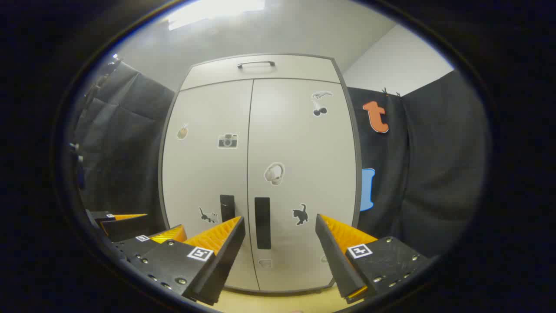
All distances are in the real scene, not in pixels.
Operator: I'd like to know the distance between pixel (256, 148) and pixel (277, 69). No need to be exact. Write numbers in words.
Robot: twenty-seven centimetres
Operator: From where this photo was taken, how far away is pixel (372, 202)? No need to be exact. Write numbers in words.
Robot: sixty-six centimetres
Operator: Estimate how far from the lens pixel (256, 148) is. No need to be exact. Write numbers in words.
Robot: twenty-eight centimetres
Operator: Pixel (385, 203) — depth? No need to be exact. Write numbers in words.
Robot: sixty-four centimetres
